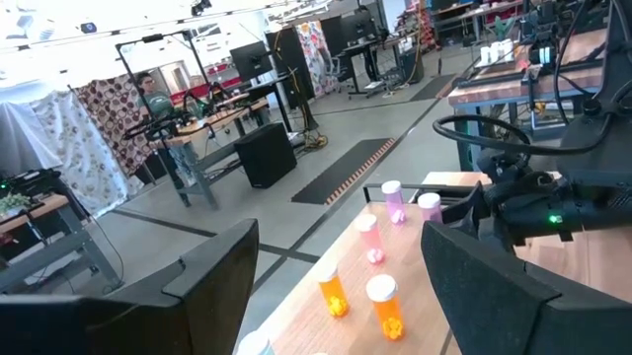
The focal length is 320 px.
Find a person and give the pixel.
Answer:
[149,91]

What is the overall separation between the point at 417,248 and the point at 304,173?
3.27m

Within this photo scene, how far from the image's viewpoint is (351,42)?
5.63 m

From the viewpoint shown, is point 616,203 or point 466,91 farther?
point 466,91

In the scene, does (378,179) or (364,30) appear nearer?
(378,179)

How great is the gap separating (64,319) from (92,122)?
4908 mm

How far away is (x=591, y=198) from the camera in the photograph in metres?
0.30

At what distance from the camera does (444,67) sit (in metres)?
5.99

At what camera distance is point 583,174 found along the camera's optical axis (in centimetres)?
28.5

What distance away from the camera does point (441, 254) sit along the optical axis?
0.09 m

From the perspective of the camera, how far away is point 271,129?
3624mm

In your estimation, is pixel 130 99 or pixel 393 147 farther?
pixel 130 99

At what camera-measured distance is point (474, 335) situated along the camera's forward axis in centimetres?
7.9

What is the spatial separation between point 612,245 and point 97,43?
5542 millimetres

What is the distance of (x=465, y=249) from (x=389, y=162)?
3.21 meters

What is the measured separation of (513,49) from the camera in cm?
181.7

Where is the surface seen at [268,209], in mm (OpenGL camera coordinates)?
(-479, -282, -3072)

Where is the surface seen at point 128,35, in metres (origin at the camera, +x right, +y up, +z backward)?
(-2.768, 2.128, -4.632)
